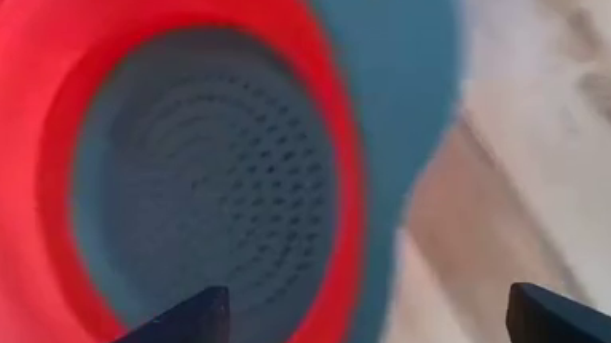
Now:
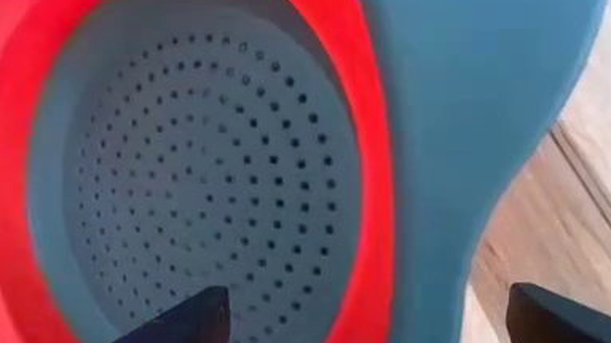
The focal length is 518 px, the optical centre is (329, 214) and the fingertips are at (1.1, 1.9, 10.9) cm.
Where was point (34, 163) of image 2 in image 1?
[78, 182]
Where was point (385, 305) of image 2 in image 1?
[355, 277]
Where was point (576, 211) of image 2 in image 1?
[490, 198]
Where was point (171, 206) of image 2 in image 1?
[190, 207]
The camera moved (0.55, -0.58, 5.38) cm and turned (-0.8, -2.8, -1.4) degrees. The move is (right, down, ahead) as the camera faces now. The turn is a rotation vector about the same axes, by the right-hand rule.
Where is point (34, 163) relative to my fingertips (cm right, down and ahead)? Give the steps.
Same point in image 1: (78, 182)
Lens distortion: small
Without the rotation = (78, 182) rotated by (0.8, 2.8, 1.4) degrees = (109, 170)
Shift in x = 109 - 34 = 75 px
Pixels from centre = 109 - 329 = -220 px
Depth = (focal length * move right - pixels from centre * move ahead) / shift = (518 * 0.55 - (-220) * 5.38) / 75 = (284.9 - (-1183.6)) / 75 = 1468.5 / 75 = 19.6 cm
Right of the camera = (x - centre x) * depth / focal length = (34 - 329) * 19.6 / 518 = -11.2 cm
Down from the camera = (y - centre y) * depth / focal length = (163 - 214) * 19.6 / 518 = -1.9 cm
From the fingertips = (right, down, depth) - fingertips = (-11.2, -1.9, 19.6) - (1.1, 1.9, 10.9) = (-12.3, -3.8, 8.7) cm
Between the fingers? no
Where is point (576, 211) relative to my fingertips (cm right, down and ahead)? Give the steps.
Same point in image 1: (490, 198)
Lens distortion: small
Without the rotation = (490, 198) rotated by (0.8, 2.8, 1.4) degrees = (519, 195)
Shift in x = 519 - 576 = -57 px
Pixels from centre = 519 - 329 = 190 px
Depth = (focal length * move right - pixels from centre * move ahead) / shift = (518 * 0.55 - 190 * 5.38) / (-57) = (284.9 - 1022.2) / (-57) = -737.3 / (-57) = 12.9 cm
Right of the camera = (x - centre x) * depth / focal length = (576 - 329) * 12.9 / 518 = 6.2 cm
Down from the camera = (y - centre y) * depth / focal length = (211 - 214) * 12.9 / 518 = -0.1 cm
From the fingertips = (right, down, depth) - fingertips = (6.2, -0.1, 12.9) - (1.1, 1.9, 10.9) = (5.1, -2.0, 2.0) cm
Between the fingers? no
